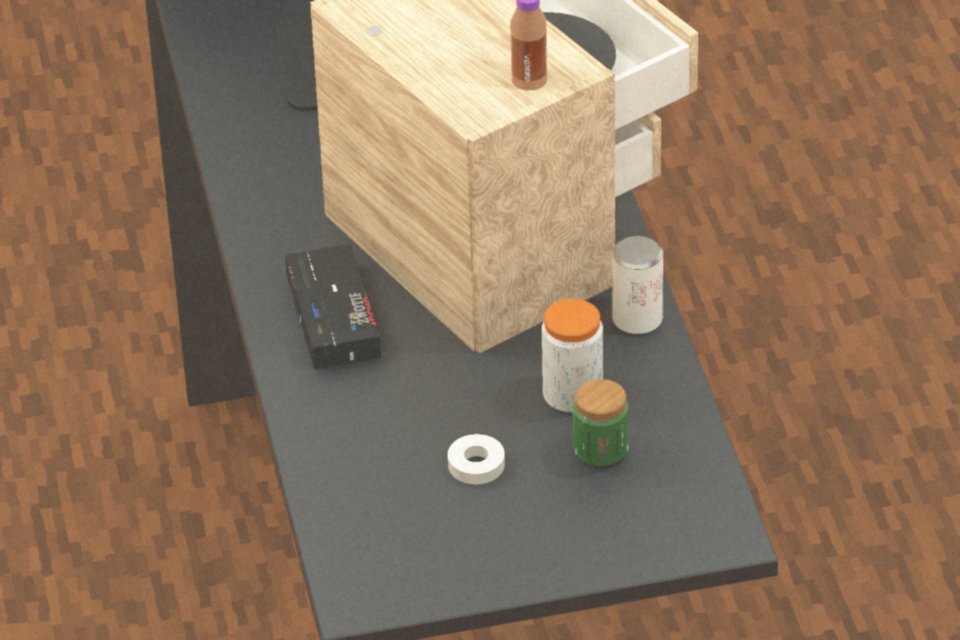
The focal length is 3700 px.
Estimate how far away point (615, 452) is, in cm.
470.7
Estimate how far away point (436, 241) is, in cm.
484.9
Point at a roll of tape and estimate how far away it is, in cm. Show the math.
Pixel: (478, 469)
Edges: (448, 459), (503, 459)
Size in the image = 503 − 448 = 55 px
Actual size ≈ 7.0 cm
Depth = focal length × actual size ÷ size in the image = 3700 × 7.0 ÷ 55 = 470.9 cm
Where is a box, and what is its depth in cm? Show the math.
Pixel: (332, 306)
Edges: (299, 316), (366, 296)
Size in the image = √((366 − 299)² + (316 − 296)²) = 70 px
Actual size ≈ 9.5 cm
Depth = focal length × actual size ÷ size in the image = 3700 × 9.5 ÷ 70 = 502.1 cm
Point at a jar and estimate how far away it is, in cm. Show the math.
Pixel: (600, 422)
Edges: (600, 379), (600, 465)
Size in the image = 465 − 379 = 86 px
Actual size ≈ 11.0 cm
Depth = focal length × actual size ÷ size in the image = 3700 × 11.0 ÷ 86 = 473.3 cm
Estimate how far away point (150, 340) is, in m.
6.26
